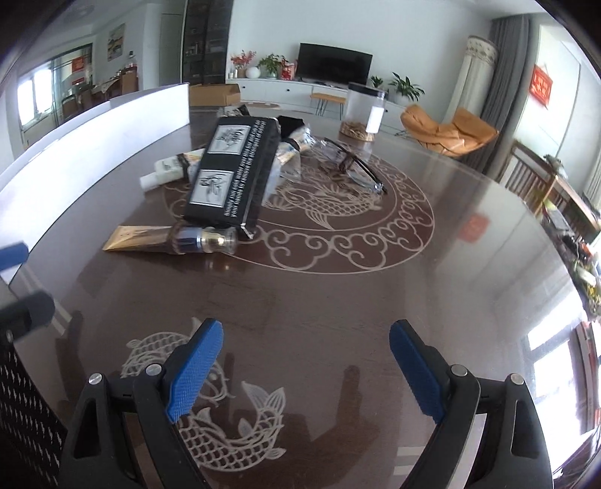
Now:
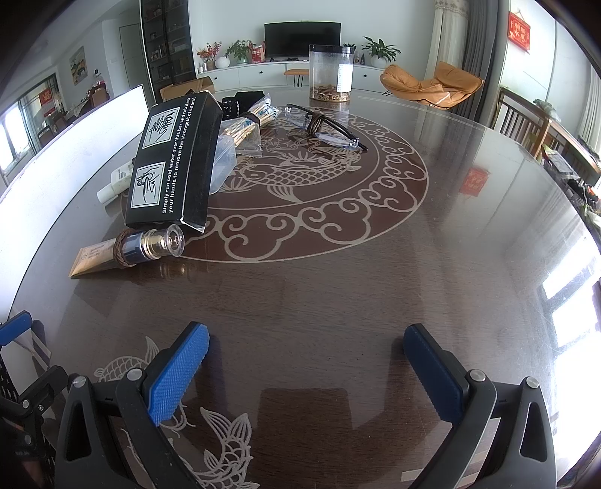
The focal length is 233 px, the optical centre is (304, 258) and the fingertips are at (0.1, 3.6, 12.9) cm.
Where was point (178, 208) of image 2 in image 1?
[241, 215]
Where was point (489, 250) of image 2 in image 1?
[480, 296]
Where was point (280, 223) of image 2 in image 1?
[316, 243]
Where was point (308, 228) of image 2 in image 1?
[338, 251]
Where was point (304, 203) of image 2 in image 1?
[336, 231]
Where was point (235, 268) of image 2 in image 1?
[279, 273]
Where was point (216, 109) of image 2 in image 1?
[279, 137]
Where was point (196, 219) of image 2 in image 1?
[250, 227]
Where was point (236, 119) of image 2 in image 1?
[281, 143]
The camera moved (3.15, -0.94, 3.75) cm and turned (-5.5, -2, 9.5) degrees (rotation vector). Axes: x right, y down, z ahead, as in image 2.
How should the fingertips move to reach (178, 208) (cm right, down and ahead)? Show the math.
Match in image 1: (241, 215)
Lens distortion: too large to triangulate
Depth ≈ 12.8 cm
Right of the camera ≈ -7.9 cm
Down from the camera ≈ -3.1 cm
Offset = (right, down, depth) - fingertips = (-7.9, -3.1, 12.8) - (0.1, 3.6, 12.9) = (-8.0, -6.7, -0.1) cm
If I closed now, would that point be between the fingertips? no
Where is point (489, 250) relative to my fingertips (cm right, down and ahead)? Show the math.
Match in image 1: (480, 296)
Lens distortion: too large to triangulate
Depth ≈ 15.1 cm
Right of the camera ≈ 15.8 cm
Down from the camera ≈ -0.7 cm
Offset = (right, down, depth) - fingertips = (15.8, -0.7, 15.1) - (0.1, 3.6, 12.9) = (15.7, -4.3, 2.2) cm
If I closed now, would that point be between the fingertips? no
